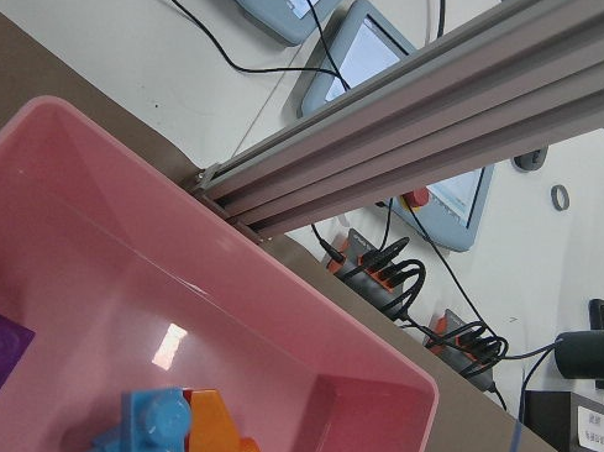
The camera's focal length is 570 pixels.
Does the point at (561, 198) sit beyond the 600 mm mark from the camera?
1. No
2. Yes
2
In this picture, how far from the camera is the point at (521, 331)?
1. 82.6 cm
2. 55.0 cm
1
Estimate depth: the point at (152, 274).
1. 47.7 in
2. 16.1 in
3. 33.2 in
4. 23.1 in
2
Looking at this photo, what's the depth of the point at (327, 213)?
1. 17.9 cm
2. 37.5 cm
2
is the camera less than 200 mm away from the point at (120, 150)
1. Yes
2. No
2
